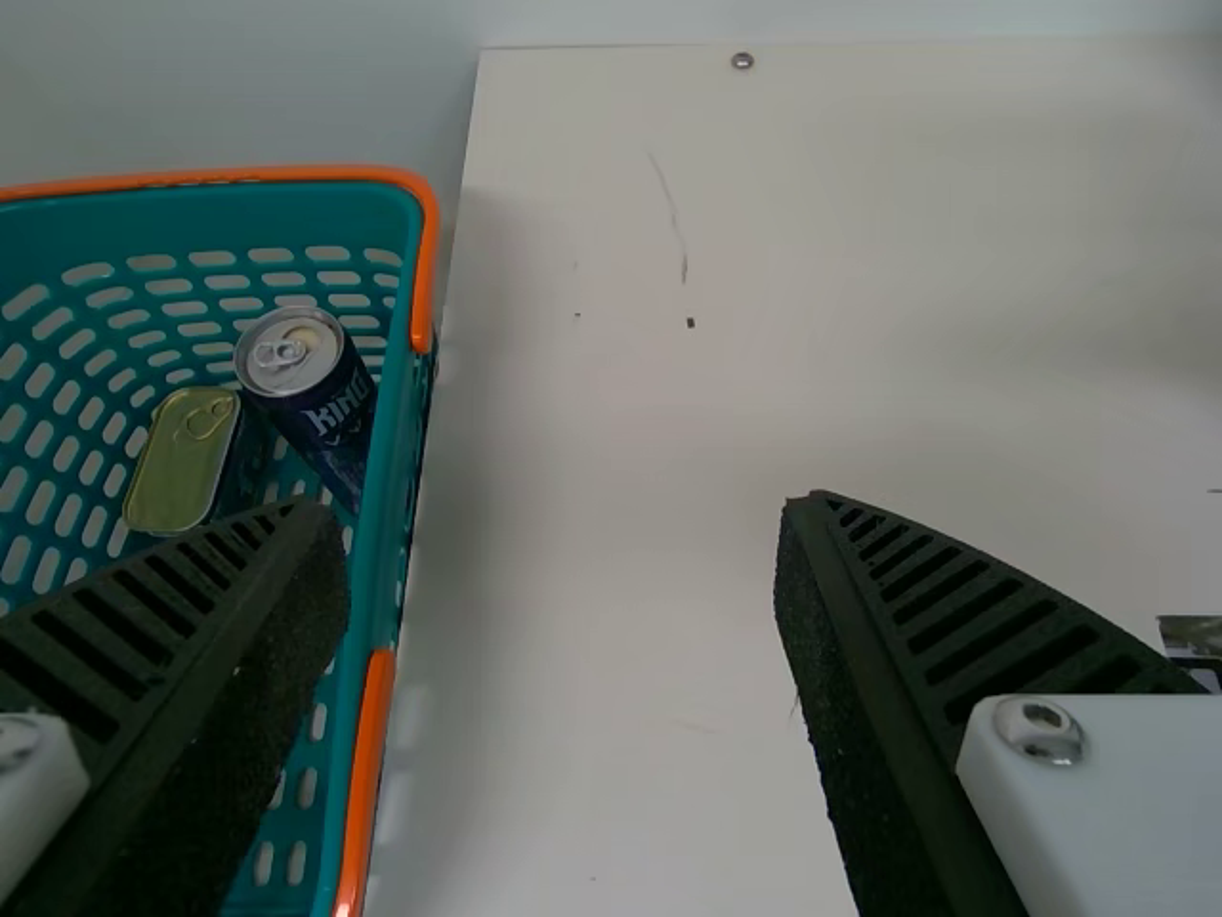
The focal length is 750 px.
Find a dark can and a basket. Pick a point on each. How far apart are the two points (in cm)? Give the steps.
Dark can: at (298, 363), depth: about 36.4 cm
Basket: at (134, 285), depth: about 43.3 cm
Gap in the image plane: about 13.8 cm
Depth gap = 43.3 - 36.4 = 6.9 cm
Distance = sqrt(gap in the image plane^2 + depth gap^2) = sqrt(13.8^2 + 6.9^2) = 15.4 cm
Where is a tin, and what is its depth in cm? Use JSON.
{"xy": [205, 449], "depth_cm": 46.5}
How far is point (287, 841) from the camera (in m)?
0.377
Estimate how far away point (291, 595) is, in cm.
9.8
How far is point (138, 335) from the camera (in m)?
0.459
